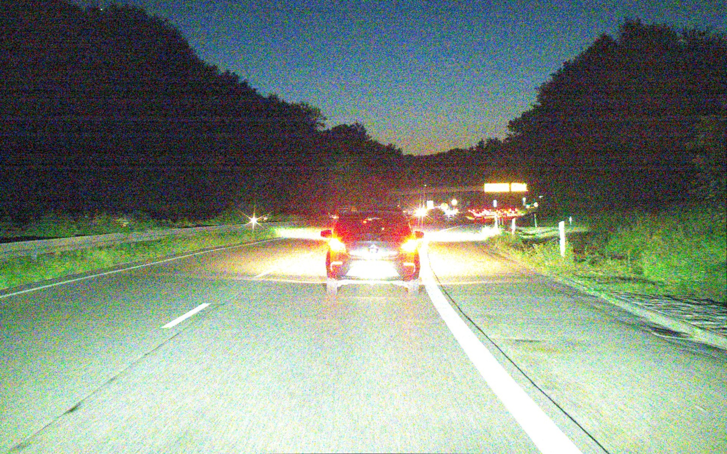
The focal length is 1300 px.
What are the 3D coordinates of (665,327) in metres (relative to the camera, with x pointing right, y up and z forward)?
(4.28, -1.47, 18.25)

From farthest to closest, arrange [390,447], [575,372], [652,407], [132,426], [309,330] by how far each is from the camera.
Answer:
1. [309,330]
2. [575,372]
3. [652,407]
4. [132,426]
5. [390,447]

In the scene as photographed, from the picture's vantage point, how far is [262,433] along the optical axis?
8755 mm

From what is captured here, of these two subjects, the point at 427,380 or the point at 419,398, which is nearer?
the point at 419,398

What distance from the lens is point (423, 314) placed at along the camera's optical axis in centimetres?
1874

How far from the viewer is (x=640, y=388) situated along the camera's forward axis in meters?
11.3

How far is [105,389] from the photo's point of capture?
1063cm

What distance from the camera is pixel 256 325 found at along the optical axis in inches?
658

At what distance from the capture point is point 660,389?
36.9 ft

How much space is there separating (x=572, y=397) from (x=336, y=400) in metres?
2.00

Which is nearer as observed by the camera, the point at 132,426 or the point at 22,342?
the point at 132,426

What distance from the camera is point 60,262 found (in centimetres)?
2692

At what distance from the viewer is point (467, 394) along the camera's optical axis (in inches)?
427

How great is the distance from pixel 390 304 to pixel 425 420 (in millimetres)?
11208

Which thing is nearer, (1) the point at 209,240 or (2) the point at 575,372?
(2) the point at 575,372

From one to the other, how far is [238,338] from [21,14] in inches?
2600

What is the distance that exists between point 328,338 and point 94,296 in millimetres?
7622

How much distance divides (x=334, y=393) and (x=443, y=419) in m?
1.45

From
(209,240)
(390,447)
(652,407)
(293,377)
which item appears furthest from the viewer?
(209,240)

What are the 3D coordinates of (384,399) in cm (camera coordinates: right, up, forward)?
(18, -142, 1041)

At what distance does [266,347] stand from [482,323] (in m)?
4.25

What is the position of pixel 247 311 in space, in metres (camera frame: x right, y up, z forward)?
(-1.64, -1.29, 18.74)

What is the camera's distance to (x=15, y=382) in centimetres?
1117
